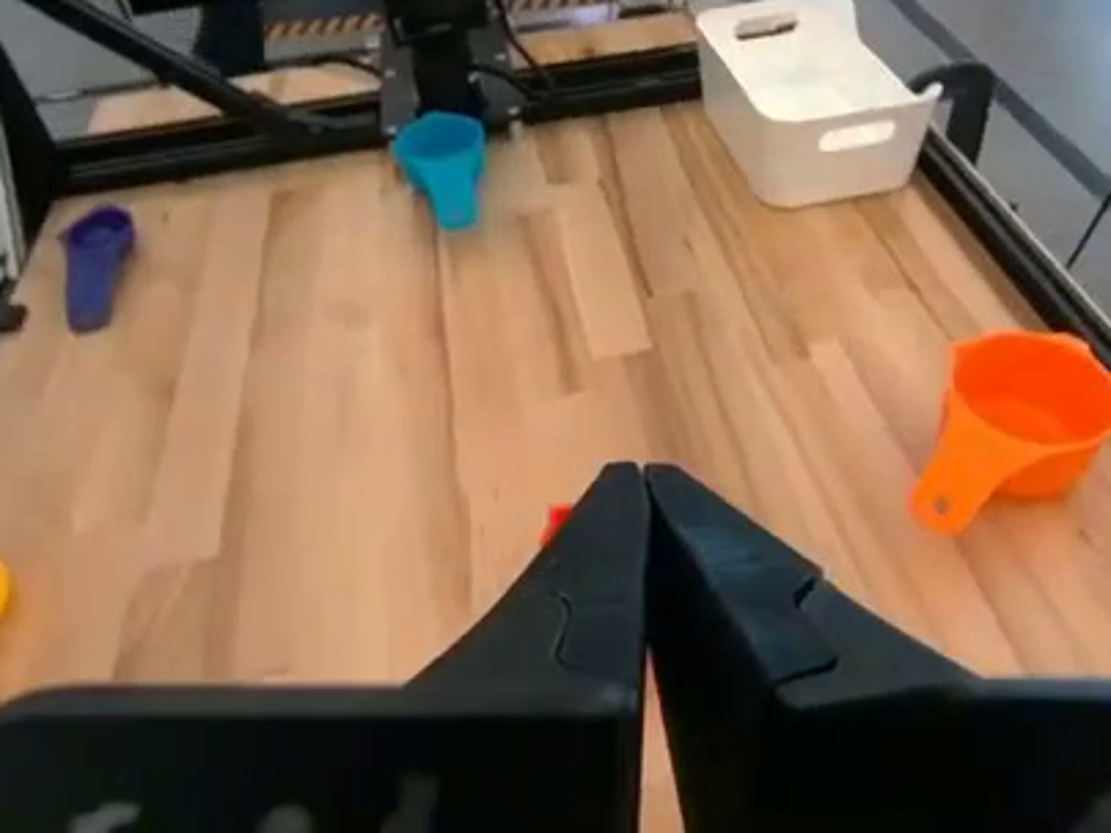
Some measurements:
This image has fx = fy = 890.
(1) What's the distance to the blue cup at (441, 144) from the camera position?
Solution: Looks like 74.7 centimeters.
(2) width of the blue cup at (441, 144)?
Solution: About 6.0 centimeters, judging by the image.
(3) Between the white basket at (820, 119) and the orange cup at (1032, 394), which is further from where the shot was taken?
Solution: That would be the white basket.
